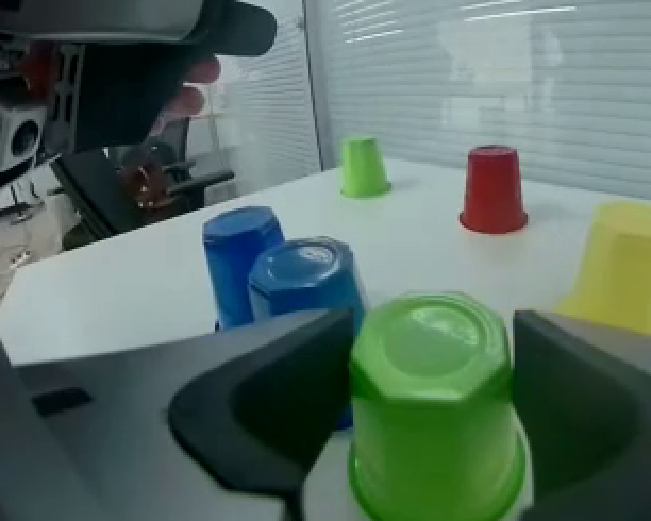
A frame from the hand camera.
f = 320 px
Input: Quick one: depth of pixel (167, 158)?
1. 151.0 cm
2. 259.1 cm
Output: 1. 151.0 cm
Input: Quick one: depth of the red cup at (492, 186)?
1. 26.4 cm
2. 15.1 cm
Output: 1. 26.4 cm
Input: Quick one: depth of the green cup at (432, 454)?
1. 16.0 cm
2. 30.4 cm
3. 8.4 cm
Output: 3. 8.4 cm
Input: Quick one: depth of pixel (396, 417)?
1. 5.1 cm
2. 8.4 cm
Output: 2. 8.4 cm
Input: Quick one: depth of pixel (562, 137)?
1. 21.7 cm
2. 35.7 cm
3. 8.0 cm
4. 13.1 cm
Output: 2. 35.7 cm
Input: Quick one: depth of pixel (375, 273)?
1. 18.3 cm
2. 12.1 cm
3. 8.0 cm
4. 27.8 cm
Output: 4. 27.8 cm
